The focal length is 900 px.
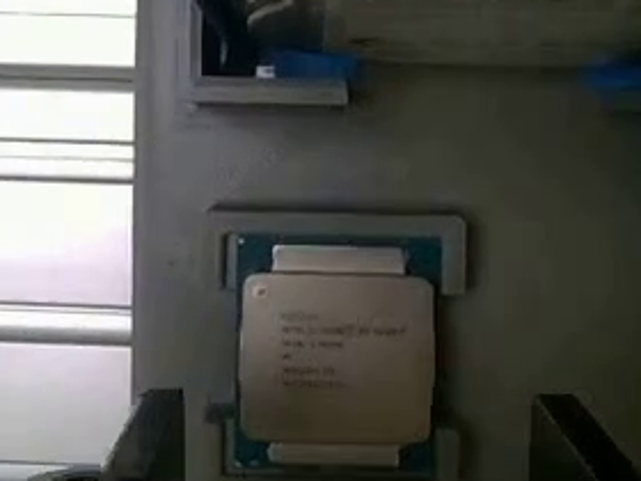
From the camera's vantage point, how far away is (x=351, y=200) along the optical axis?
209 millimetres

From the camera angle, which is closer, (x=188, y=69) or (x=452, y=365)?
(x=188, y=69)

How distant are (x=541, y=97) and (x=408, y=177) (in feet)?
0.116

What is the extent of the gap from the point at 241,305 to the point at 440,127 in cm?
6.1

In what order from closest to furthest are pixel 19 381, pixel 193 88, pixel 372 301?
pixel 193 88
pixel 372 301
pixel 19 381

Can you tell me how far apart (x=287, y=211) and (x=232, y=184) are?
1.4 cm

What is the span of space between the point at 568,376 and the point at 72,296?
119 millimetres

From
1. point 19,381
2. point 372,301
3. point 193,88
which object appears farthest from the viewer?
point 19,381

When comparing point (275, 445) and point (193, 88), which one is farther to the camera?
point (275, 445)

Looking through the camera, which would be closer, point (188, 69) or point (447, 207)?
point (188, 69)

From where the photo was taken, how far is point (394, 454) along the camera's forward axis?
20.6 centimetres

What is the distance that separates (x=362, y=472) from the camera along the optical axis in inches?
8.24

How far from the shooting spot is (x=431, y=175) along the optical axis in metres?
0.209

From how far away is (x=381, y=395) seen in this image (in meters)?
0.201

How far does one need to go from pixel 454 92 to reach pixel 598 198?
41mm

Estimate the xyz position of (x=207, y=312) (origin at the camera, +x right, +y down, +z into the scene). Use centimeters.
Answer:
(-2.7, 1.7, 21.3)

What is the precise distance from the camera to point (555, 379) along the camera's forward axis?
21.5 cm

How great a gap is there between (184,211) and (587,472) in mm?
117

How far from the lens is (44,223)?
0.214 metres

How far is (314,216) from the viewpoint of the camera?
200mm

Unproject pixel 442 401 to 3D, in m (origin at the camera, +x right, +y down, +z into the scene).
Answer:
(0.028, 0.037, 0.215)

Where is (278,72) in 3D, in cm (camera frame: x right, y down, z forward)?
(-0.9, -3.6, 18.8)

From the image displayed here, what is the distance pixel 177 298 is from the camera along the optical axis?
21.2 centimetres
